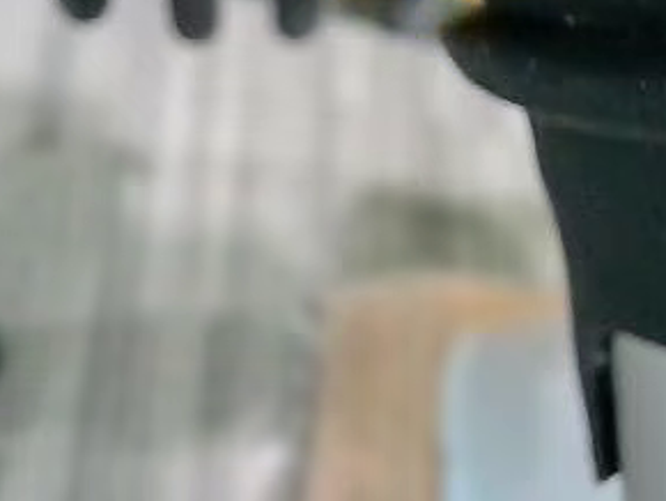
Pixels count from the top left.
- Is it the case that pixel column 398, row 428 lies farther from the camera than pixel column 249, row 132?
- no
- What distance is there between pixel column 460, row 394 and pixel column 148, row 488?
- about 25.6cm
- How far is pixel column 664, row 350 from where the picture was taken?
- about 8.6cm
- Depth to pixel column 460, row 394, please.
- about 43.1cm
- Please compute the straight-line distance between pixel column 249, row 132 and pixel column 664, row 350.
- about 54.7cm
